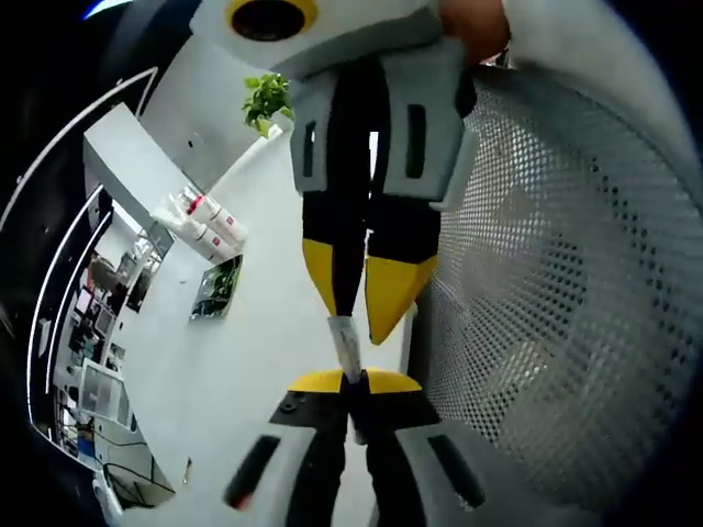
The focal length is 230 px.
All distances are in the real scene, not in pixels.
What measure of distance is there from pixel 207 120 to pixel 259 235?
9.883 ft

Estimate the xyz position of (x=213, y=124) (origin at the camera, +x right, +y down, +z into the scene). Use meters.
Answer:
(-1.822, -1.783, 2.150)

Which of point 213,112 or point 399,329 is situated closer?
point 399,329

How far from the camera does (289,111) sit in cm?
86.3

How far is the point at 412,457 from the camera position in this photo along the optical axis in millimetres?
43

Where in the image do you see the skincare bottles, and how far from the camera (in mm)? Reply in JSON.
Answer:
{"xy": [201, 228], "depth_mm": 332}

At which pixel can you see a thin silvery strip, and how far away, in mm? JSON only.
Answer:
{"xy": [347, 346], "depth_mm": 101}

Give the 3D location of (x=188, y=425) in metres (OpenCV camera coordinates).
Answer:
(-0.249, 0.240, 0.210)

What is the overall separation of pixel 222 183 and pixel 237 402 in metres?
1.126

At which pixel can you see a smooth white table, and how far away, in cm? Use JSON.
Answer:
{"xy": [275, 329], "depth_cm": 24.3}

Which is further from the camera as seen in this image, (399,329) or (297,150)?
(399,329)

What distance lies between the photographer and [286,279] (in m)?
0.284

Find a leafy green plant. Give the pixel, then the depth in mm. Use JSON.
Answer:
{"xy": [267, 99], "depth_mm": 808}

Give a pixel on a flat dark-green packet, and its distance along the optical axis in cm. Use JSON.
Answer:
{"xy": [218, 288], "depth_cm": 35.4}

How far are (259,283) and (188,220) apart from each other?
0.191 m

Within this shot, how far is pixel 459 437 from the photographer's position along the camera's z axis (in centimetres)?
4.6

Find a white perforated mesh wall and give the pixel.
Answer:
(549,286)

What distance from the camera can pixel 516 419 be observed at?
0.323ft

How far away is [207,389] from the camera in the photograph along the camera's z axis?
0.772ft

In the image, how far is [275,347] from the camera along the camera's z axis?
8.97 inches

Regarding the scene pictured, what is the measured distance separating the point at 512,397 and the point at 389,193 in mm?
152

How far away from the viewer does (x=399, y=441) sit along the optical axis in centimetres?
4.9

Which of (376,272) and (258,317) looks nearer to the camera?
(376,272)
